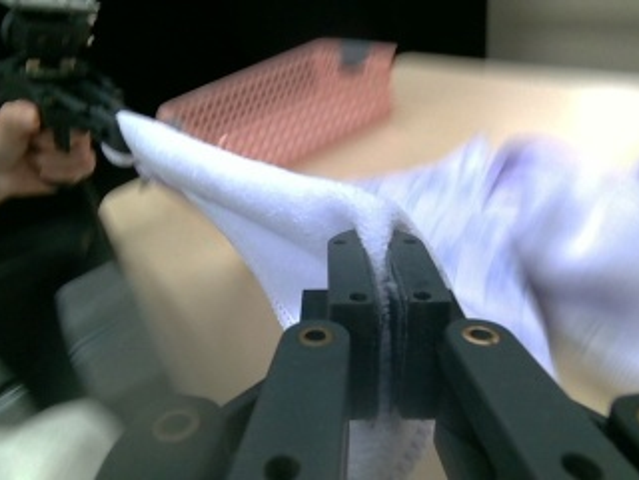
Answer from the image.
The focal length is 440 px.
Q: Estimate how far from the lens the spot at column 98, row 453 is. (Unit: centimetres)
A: 35.6
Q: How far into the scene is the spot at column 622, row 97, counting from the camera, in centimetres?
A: 50.2
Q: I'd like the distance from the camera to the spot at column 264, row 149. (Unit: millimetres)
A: 539
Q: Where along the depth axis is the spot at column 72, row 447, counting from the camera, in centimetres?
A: 35.7
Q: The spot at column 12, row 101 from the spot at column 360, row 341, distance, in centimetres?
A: 37.3
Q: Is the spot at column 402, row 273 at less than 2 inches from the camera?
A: no
